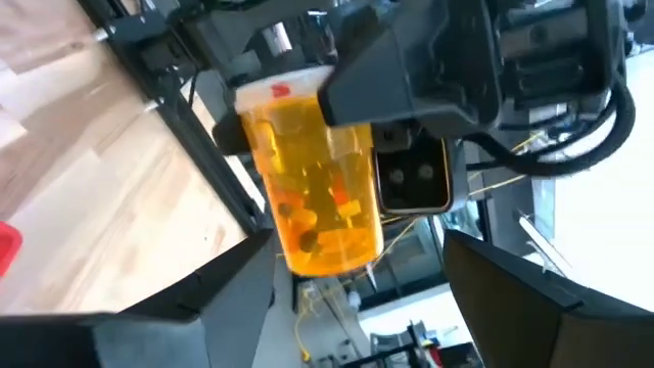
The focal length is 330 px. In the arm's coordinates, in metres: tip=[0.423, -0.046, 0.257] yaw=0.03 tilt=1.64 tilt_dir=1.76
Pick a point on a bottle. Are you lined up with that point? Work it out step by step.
Bottle: pixel (318, 194)
Spot straight below the gripper: left of the image
Gap right in the image ≈ -0.019 m (as if seen from straight overhead; perspective puts the point's pixel right of the landing spot)
Gap up in the image ≈ 0.008 m
Image right, in the arm's axes = (cos(yaw), sin(yaw)) = (cos(0.03), sin(0.03)) = (1.000, 0.030)
Image up, in the arm's axes = (-sin(yaw), cos(yaw)) = (-0.030, 1.000)
Move = gap right × image right + gap up × image up = -0.019 × (1.000, 0.030) + 0.008 × (-0.030, 1.000) = (-0.019, 0.007) m
Goal = tip + move = (0.423, -0.046) + (-0.019, 0.007) = (0.404, -0.039) m
Distance to move = √((-0.019)² + 0.007²) = 0.02025 m
Lined up (within 0.02 m)? 0.02025 ≥ 0.02, so no
